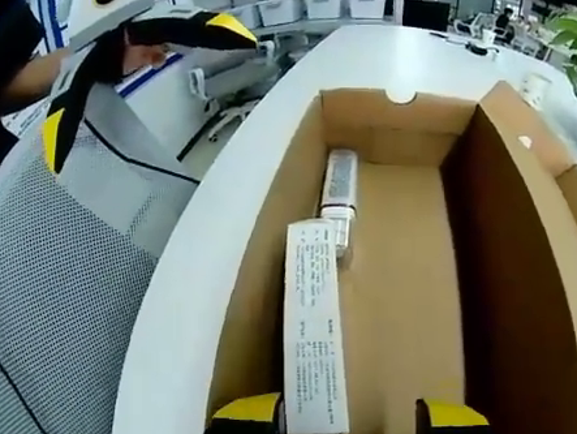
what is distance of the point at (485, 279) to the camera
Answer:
156 mm
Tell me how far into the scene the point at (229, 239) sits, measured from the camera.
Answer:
255 mm
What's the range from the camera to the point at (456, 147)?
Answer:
242 mm
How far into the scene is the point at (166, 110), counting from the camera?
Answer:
1668 mm
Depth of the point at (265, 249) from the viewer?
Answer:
146 mm
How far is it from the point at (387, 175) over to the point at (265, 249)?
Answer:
179 mm
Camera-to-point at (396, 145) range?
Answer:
262 mm
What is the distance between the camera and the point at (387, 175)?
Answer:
270 mm
